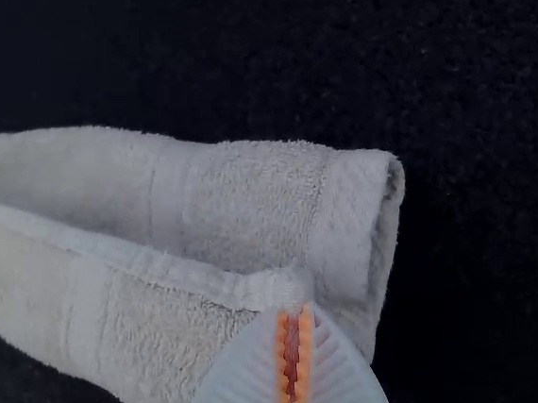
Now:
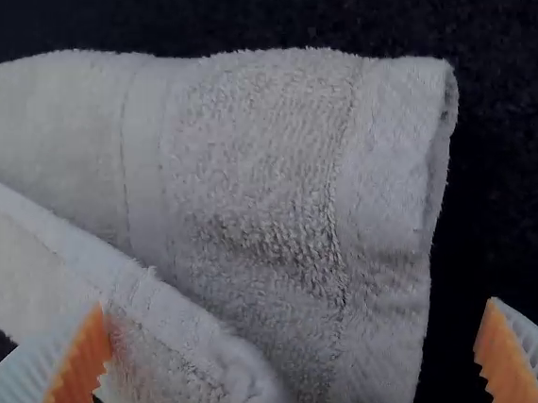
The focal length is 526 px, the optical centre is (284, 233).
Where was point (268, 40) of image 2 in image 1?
[263, 123]
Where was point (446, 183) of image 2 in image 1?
[397, 242]
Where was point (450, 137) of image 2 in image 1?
[399, 207]
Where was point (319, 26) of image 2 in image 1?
[302, 114]
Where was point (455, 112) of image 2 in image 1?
[402, 188]
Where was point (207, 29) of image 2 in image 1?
[215, 113]
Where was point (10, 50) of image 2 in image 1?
[45, 113]
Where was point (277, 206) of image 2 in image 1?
[268, 262]
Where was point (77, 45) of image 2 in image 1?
[107, 117]
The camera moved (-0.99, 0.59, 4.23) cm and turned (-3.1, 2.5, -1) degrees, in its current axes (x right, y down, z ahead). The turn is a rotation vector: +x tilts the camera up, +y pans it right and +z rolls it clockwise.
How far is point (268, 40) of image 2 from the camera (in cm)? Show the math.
Same point in image 1: (263, 123)
Lens distortion: too large to triangulate
Depth by eye: about 14.1 cm
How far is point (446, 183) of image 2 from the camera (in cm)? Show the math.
Same point in image 1: (397, 242)
Lens distortion: too large to triangulate
Depth by eye: about 11.8 cm
